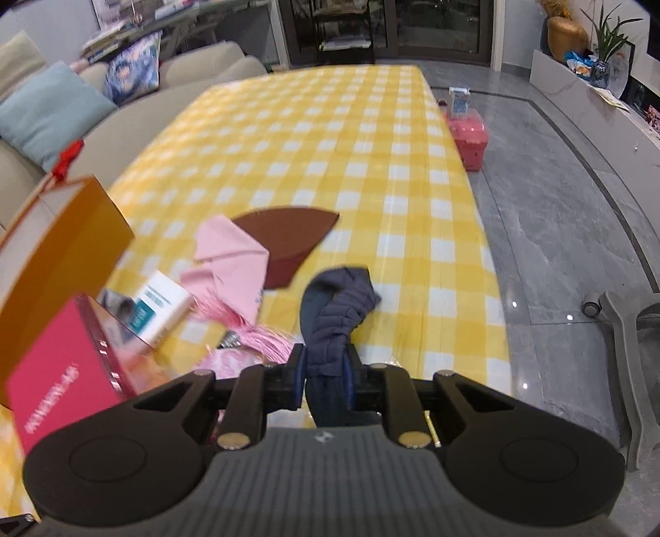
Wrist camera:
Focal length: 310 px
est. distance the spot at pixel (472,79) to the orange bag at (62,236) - 89.3 inches
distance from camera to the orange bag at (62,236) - 9.9 inches
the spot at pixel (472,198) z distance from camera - 13.1 inches
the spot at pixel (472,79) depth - 62.8 inches
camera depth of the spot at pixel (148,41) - 33.5 inches
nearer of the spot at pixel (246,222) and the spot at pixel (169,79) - the spot at pixel (246,222)
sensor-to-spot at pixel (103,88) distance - 35.6 inches
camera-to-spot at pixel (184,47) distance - 57.5 inches
